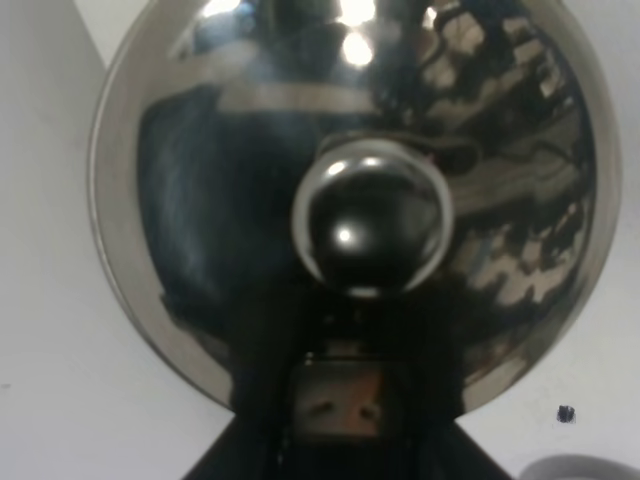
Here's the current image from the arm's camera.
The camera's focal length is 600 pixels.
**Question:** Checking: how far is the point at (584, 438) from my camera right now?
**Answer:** 9.8 inches

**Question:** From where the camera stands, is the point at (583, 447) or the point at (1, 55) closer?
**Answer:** the point at (583, 447)

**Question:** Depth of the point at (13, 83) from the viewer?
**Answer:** 13.7 inches

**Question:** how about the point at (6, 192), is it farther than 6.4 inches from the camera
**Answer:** yes

